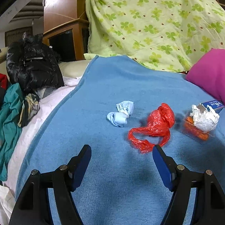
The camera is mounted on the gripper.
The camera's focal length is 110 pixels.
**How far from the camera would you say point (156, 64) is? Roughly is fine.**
70 cm.

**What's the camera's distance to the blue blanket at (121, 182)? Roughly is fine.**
14 cm.

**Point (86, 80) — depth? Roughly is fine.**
50 cm.

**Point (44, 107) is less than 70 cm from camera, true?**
Yes.

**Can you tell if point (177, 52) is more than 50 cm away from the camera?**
Yes.

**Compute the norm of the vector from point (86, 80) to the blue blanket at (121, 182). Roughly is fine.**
47 cm.

